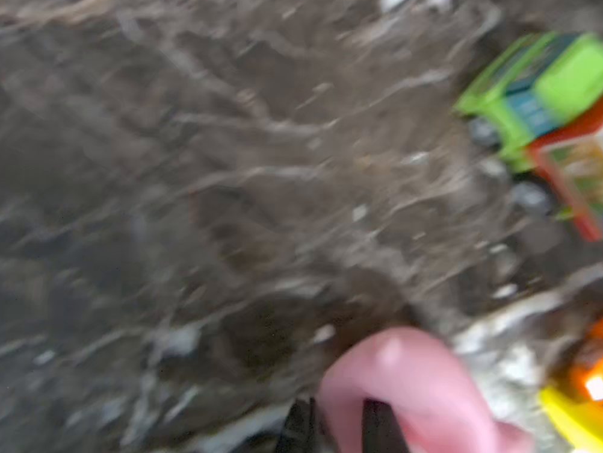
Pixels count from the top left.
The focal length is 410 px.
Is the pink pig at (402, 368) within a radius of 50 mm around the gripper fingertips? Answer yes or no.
yes

